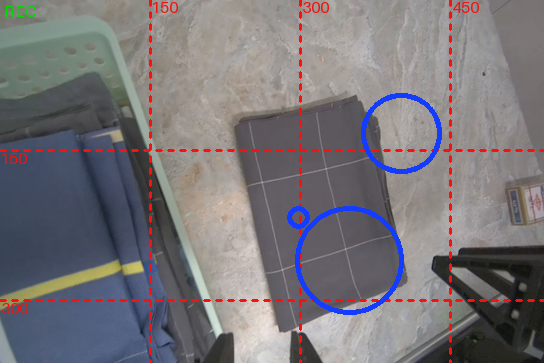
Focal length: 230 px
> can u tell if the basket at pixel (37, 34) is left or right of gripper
Left
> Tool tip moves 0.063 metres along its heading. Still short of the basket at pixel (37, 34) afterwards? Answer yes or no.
Yes
